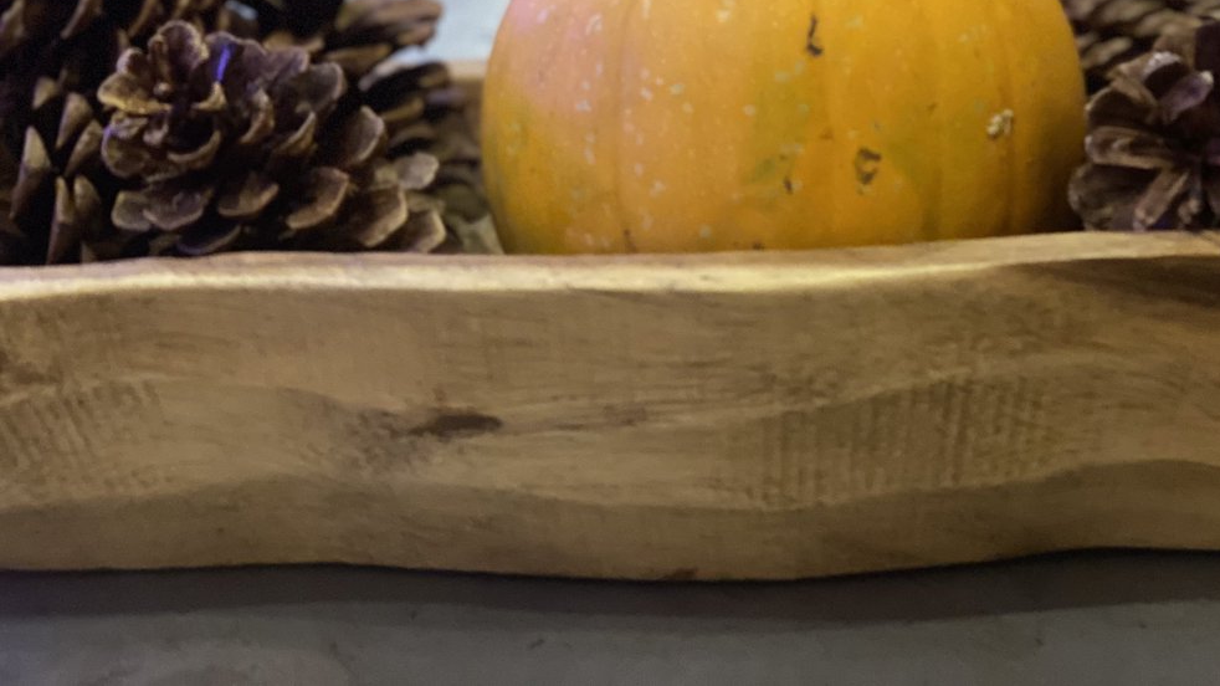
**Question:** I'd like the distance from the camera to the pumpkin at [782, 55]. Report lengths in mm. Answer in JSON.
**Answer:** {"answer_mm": 423}

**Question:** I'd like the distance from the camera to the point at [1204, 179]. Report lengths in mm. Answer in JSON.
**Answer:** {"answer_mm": 411}

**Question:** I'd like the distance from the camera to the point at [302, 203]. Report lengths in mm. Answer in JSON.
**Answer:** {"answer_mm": 423}

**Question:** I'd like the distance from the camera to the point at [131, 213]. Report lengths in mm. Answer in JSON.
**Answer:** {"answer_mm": 411}

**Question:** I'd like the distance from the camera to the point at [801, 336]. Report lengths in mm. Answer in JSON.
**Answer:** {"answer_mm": 384}

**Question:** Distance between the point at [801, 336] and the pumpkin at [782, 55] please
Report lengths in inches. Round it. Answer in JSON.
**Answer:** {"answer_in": 3}

